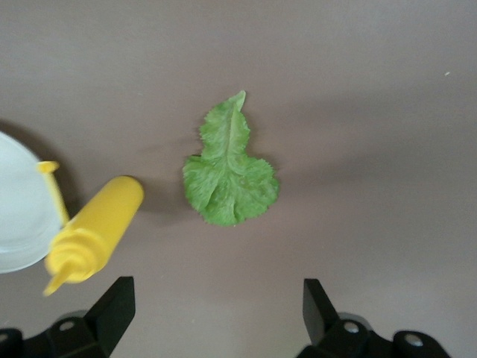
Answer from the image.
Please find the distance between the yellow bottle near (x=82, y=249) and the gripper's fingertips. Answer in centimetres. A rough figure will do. 13 centimetres
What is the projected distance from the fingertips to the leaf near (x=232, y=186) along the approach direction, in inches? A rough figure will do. 8 inches
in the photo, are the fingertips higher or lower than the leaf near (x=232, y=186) lower
